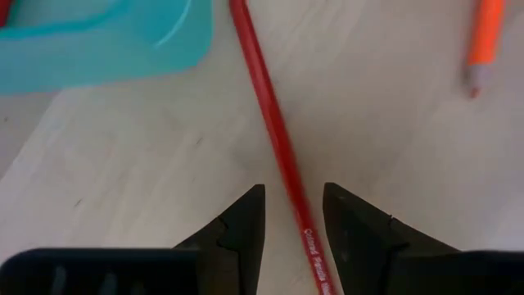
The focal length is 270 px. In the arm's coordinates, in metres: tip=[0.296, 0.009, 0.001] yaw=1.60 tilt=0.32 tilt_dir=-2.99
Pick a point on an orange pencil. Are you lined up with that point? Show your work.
Orange pencil: at (490, 12)
Going straight down, the gripper lands at: (288, 192)
Offset right in the image: about 0.081 m
Offset up in the image: about 0.075 m
Image right, in the arm's axes = (cos(yaw), sin(yaw)) = (cos(1.60), sin(1.60)) = (-0.029, 1.000)
Image up, in the arm's axes = (-sin(yaw), cos(yaw)) = (-1.000, -0.029)
Move = offset right * image right + offset up * image up = 0.081 * (-0.029, 1.000) + 0.075 * (-1.000, -0.029) = (-0.077, 0.079) m
Target = tip + move = (0.296, 0.009) + (-0.077, 0.079) = (0.219, 0.088) m
Length of the move = sqrt((-0.077)^2 + 0.079^2) = 0.110 m
Lined up (within 0.02 m)? 0.110 >= 0.02, so no
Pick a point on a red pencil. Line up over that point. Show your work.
Red pencil: at (275, 125)
Going straight down, the gripper lands at: (288, 192)
Offset right in the image: about -0.006 m
Offset up in the image: about 0.030 m
Image right, in the arm's axes = (cos(yaw), sin(yaw)) = (cos(1.60), sin(1.60)) = (-0.029, 1.000)
Image up, in the arm's axes = (-sin(yaw), cos(yaw)) = (-1.000, -0.029)
Move = offset right * image right + offset up * image up = -0.006 * (-0.029, 1.000) + 0.030 * (-1.000, -0.029) = (-0.030, -0.007) m
Target = tip + move = (0.296, 0.009) + (-0.030, -0.007) = (0.266, 0.002) m
Length of the move = sqrt((-0.030)^2 + (-0.007)^2) = 0.031 m
Lined up before the move (within 0.02 m)? 0.031 >= 0.02, so no
